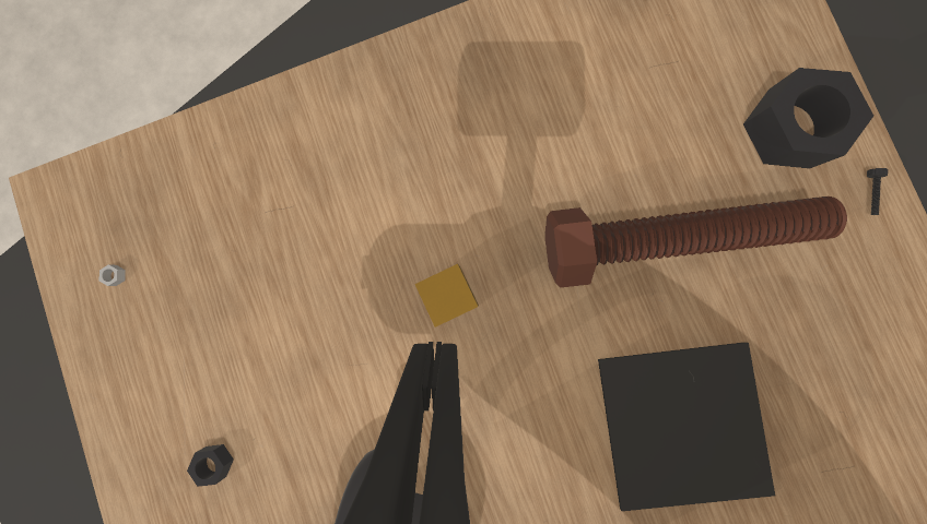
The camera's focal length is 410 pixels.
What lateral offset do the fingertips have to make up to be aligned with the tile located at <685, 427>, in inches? Right: 4.4 in
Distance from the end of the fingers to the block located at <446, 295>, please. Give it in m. About 0.066 m
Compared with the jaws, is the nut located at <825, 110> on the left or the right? Right
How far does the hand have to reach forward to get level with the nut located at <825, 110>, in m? About 0.111 m
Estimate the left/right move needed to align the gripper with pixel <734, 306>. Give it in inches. Right: 5.5 in
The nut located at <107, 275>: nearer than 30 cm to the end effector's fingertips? Yes
